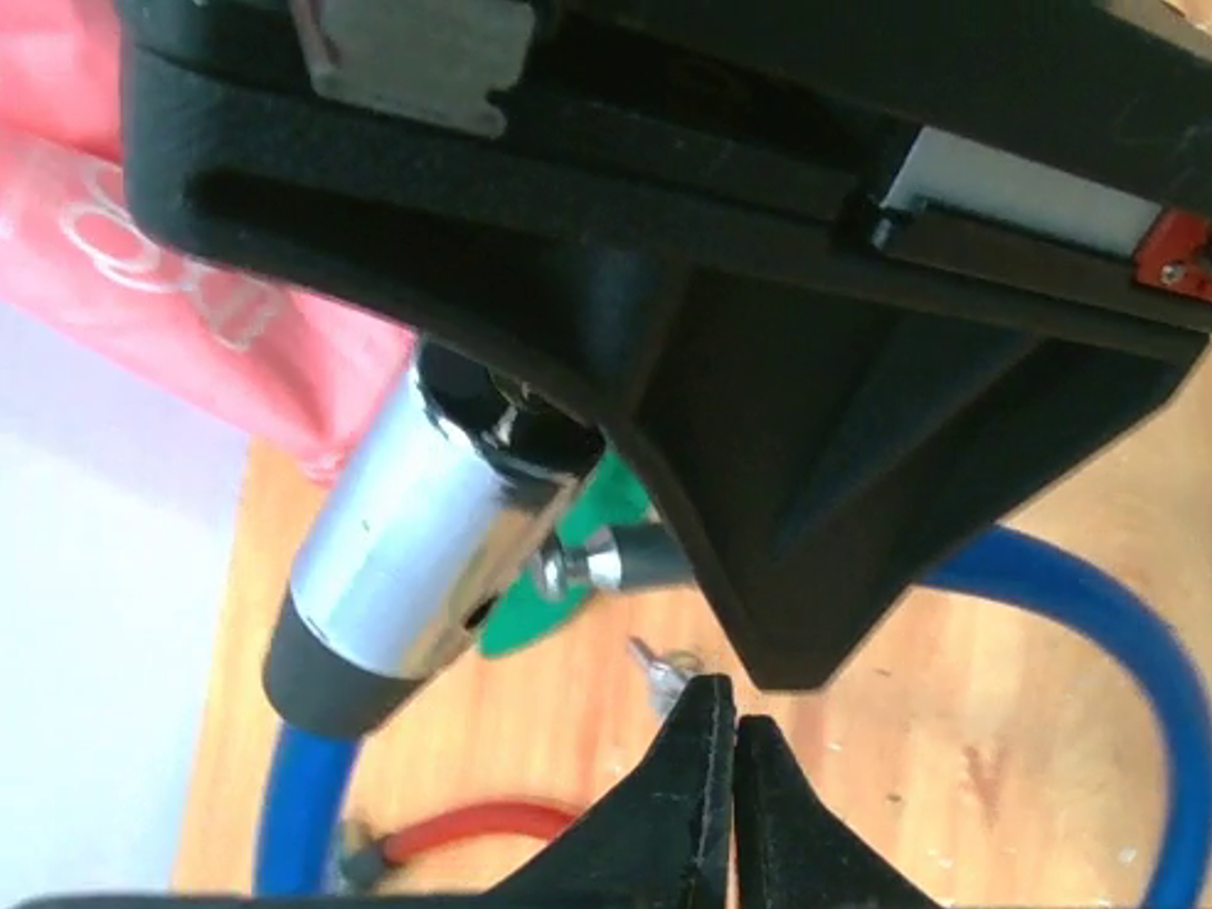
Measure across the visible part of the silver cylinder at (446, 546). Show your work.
Real size ≈ 2.3 cm
Edge pixels: (339, 480), (507, 584)
Size in pixels = √((507 − 339)² + (584 − 480)²) = 198 px
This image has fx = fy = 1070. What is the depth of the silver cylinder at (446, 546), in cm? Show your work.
Distance = focal length × real size ÷ size in pixels = 1070 × 2.3 ÷ 198 = 12.4 cm
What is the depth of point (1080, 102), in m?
0.074
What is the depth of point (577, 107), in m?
0.069
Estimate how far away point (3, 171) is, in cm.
29.9
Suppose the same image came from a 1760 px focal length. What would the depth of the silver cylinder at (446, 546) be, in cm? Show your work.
Distance = focal length × real size ÷ size in pixels = 1760 × 2.3 ÷ 198 = 20.4 cm
